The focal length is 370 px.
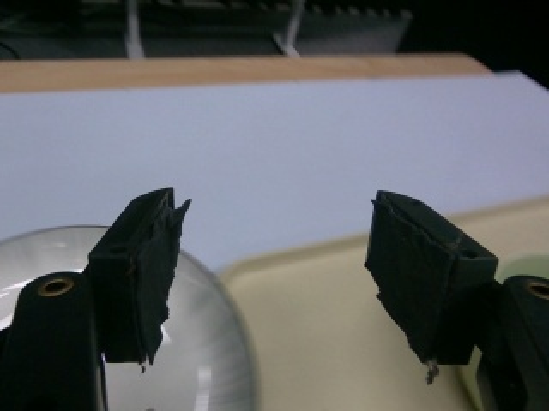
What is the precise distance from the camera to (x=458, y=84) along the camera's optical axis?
0.54m

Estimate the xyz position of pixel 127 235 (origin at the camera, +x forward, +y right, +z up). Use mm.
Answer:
(74, -30, -6)

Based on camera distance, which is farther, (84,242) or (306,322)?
(306,322)

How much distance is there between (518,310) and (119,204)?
26.2cm

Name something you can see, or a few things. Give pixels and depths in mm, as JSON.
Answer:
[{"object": "tray", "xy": [306, 309], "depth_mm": 250}]

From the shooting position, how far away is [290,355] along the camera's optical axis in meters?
0.23

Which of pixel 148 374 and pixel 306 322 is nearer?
pixel 148 374

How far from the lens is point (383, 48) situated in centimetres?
216.1

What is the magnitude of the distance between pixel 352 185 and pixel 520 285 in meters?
0.28

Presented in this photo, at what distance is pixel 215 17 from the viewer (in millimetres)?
1921

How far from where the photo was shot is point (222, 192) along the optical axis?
1.003 feet

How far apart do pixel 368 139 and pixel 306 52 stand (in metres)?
1.67

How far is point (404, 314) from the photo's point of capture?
0.09m

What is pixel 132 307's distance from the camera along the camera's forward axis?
0.07 meters

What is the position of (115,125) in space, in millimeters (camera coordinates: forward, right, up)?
(330, -146, 73)

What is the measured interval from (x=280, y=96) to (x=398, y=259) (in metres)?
0.36

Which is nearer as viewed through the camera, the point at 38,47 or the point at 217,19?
the point at 38,47

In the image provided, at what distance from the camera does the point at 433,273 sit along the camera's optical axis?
7.9 cm
